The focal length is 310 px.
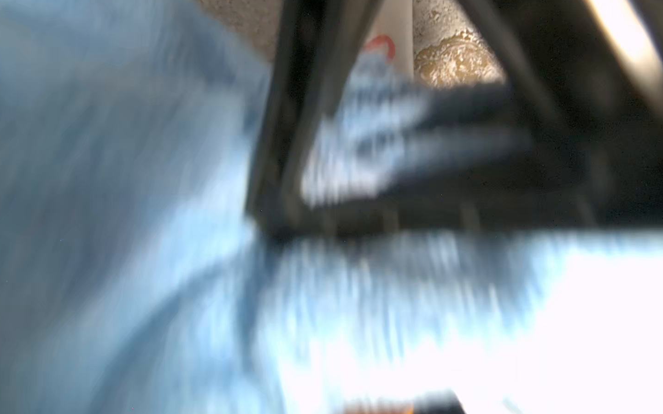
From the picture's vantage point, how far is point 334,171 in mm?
67

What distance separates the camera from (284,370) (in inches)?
2.31

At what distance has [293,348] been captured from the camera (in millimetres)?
59

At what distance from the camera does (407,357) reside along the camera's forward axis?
0.054 m

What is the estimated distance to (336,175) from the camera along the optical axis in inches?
2.64

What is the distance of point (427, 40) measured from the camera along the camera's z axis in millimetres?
119

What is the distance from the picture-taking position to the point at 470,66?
0.394 ft

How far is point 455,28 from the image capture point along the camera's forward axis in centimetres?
12.1
